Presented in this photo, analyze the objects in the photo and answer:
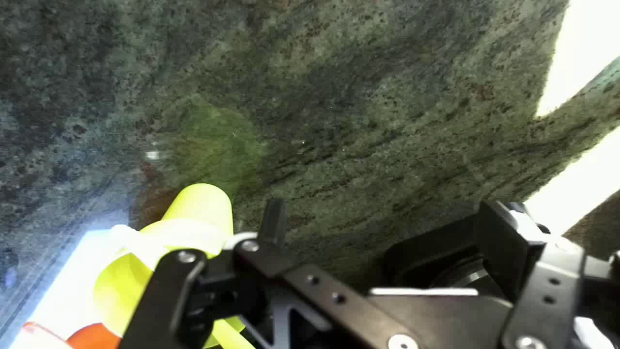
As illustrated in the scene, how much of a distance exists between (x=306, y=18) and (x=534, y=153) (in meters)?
0.296

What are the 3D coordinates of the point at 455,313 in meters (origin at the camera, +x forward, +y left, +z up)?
(0.089, -0.036, -0.034)

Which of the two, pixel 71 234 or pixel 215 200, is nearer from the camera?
pixel 215 200

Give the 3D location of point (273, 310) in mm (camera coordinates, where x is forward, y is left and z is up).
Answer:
(96, 11, -36)

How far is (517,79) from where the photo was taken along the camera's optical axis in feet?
1.155

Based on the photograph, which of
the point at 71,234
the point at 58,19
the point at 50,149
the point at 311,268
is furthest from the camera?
the point at 71,234

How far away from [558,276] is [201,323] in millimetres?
102

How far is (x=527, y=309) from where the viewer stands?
0.262 ft

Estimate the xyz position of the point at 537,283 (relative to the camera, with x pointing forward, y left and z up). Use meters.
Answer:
(0.091, -0.057, -0.027)

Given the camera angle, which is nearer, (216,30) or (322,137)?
(216,30)

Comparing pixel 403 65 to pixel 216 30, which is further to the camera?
pixel 403 65

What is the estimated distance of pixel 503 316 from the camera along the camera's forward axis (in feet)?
0.286

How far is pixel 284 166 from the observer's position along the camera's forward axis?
0.376 m

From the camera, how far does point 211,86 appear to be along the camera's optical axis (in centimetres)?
32.3

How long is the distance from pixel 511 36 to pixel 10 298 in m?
0.619

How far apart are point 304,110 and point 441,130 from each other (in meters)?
0.147

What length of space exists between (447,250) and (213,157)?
28.4cm

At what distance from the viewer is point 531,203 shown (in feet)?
1.449

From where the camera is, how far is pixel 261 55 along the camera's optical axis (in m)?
0.314

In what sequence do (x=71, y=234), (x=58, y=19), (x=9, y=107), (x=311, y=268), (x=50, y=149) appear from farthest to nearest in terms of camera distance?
(x=71, y=234), (x=50, y=149), (x=9, y=107), (x=58, y=19), (x=311, y=268)

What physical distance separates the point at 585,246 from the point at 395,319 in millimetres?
555

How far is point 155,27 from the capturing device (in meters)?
0.293

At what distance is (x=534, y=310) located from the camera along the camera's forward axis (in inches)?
3.13
